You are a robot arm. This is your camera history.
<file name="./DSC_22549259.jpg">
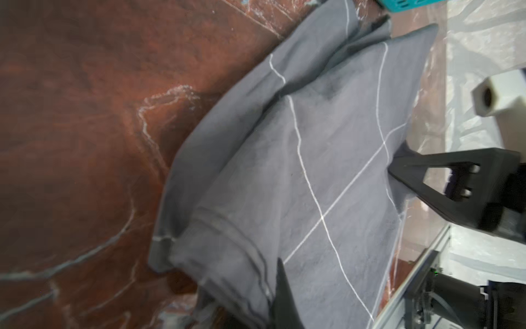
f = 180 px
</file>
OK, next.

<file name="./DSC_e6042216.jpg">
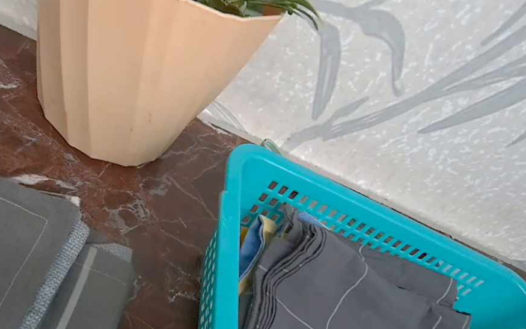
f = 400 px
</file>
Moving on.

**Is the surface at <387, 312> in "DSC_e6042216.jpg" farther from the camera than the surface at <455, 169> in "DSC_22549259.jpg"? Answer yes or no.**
Yes

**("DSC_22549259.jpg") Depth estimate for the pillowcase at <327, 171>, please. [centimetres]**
11.9 centimeters

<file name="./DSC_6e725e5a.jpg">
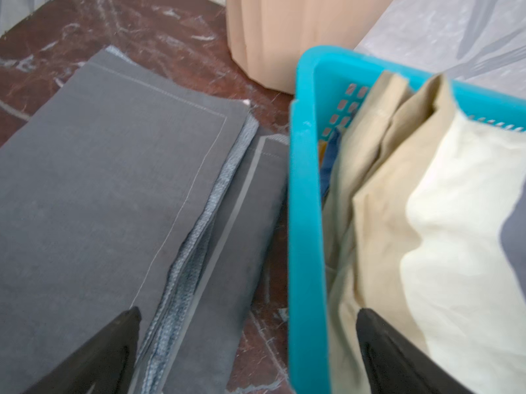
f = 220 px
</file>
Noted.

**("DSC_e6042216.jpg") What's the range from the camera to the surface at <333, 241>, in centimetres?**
35.9 centimeters

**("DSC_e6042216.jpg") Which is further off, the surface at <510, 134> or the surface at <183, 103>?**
The surface at <510, 134>

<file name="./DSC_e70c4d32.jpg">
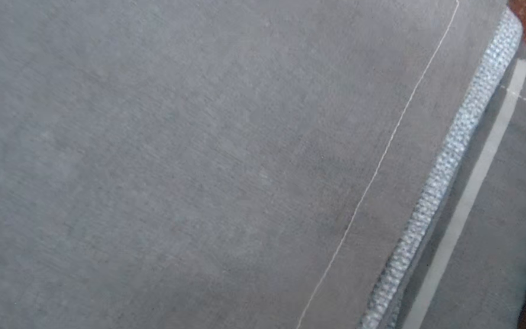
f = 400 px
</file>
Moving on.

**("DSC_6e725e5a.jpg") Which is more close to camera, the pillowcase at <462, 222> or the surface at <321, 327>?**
The surface at <321, 327>

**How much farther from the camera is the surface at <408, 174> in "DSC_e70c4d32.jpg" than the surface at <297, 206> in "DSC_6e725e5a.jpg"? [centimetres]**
2.6 centimeters

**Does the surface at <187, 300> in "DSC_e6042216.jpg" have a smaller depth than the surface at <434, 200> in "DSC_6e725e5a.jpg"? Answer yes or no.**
No

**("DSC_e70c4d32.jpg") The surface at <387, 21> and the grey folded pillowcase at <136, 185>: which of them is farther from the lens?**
The surface at <387, 21>

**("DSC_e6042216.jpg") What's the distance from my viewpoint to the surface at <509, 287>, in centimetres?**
46.7 centimeters

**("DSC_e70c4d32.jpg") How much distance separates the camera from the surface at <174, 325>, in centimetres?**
12.6 centimeters

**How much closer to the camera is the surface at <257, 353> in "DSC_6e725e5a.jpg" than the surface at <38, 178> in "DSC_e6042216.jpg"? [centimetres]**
14.7 centimeters

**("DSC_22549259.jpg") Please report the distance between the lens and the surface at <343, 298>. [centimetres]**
14.1 centimeters

